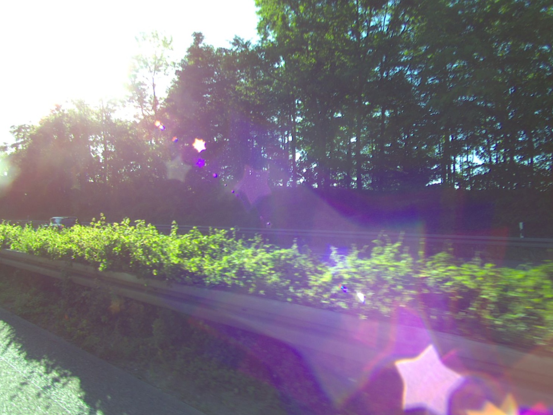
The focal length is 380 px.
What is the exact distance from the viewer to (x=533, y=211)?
16.6 meters

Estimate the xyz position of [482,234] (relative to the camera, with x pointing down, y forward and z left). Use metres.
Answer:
(1.18, 17.56, -9.14)

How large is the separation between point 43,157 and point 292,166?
33975 millimetres

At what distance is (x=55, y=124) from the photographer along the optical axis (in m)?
40.7

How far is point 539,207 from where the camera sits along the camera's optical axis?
16.8 metres

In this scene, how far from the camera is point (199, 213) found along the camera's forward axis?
3102cm

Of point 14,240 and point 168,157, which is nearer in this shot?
point 14,240

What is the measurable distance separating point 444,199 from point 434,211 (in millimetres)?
1341

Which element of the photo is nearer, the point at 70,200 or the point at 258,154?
the point at 258,154

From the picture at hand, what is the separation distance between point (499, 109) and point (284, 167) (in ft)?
39.9

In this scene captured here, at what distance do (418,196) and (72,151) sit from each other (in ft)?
118

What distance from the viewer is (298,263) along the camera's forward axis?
42.8 ft

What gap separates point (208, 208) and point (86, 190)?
19525 millimetres

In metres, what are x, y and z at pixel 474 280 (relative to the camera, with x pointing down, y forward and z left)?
(1.78, 9.80, -4.93)

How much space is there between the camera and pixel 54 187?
146 feet

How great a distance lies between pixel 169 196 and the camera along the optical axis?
36720 mm

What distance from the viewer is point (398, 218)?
807 inches

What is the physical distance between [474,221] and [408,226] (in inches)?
118

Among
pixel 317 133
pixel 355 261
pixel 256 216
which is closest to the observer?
pixel 355 261

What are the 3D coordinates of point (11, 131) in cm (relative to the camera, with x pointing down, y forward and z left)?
(-1252, 6043, 4495)

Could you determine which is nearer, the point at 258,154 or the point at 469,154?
the point at 469,154

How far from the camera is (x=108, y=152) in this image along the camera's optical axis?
43.3 metres

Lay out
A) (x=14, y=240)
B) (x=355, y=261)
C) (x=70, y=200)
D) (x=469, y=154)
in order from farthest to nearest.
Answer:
(x=70, y=200) → (x=469, y=154) → (x=355, y=261) → (x=14, y=240)
